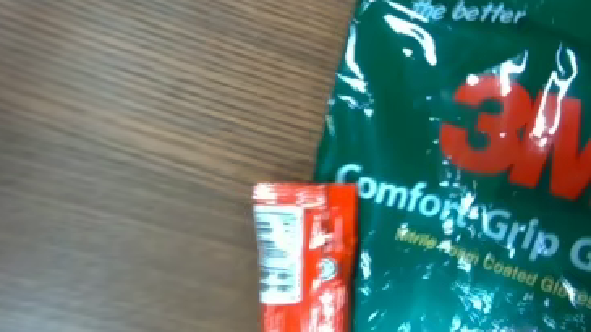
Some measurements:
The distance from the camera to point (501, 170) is sixteen centimetres.
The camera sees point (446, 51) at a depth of seventeen centimetres.
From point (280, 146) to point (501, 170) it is seven centimetres.
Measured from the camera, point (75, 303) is nineteen centimetres away.
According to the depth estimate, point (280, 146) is eighteen centimetres from the camera.
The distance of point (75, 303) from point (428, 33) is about fifteen centimetres.
